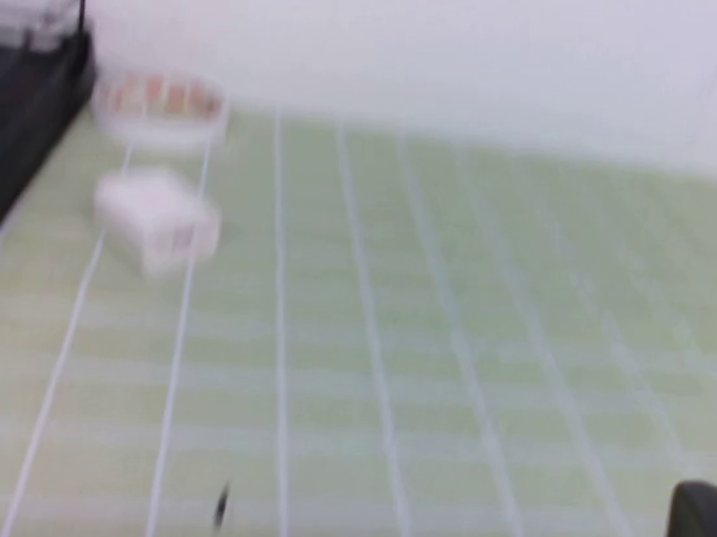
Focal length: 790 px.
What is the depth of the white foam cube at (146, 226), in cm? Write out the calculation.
Real size ≈ 5.0 cm
Edges: (124, 248), (188, 186)
Size in the image = √((188 - 124)² + (248 - 186)²) = 89 px
Distance = focal length × real size / size in the image = 790 × 5.0 / 89 = 44.4 cm
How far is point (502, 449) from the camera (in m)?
0.367
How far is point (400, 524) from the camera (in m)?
0.318
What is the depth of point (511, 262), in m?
0.515
